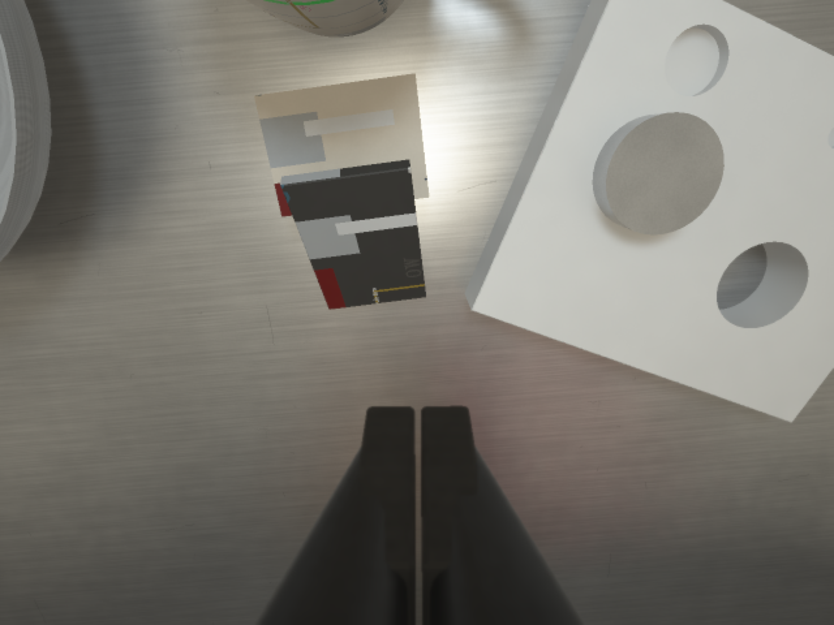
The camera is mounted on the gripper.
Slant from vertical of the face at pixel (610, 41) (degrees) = 90
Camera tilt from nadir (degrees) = 21
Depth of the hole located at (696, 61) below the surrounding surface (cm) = 0.6
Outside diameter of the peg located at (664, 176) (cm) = 4.5
